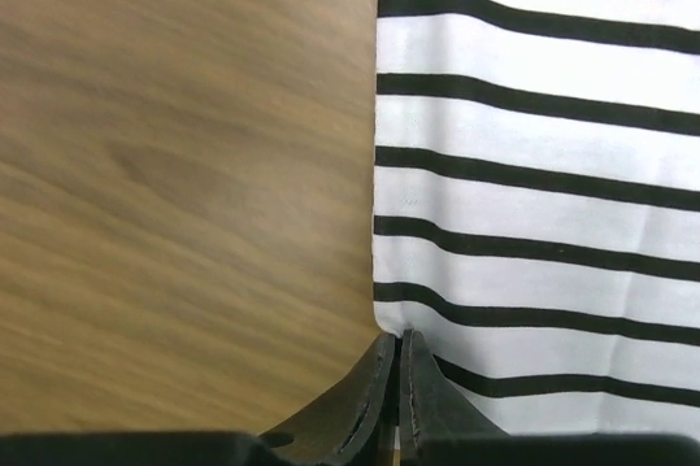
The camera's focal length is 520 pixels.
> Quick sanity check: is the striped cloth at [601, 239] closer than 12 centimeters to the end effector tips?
yes
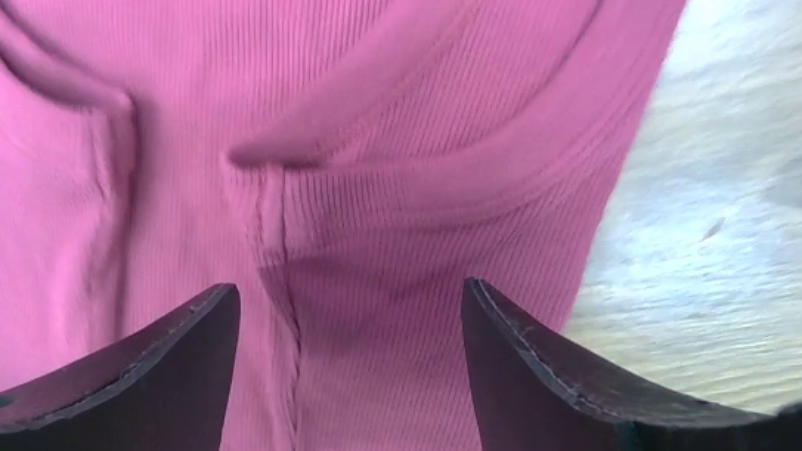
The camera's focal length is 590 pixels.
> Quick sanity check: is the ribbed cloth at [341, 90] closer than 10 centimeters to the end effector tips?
yes
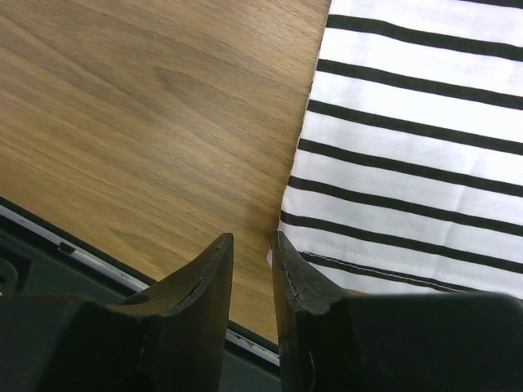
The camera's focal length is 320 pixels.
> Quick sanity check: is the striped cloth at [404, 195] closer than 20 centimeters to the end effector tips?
yes
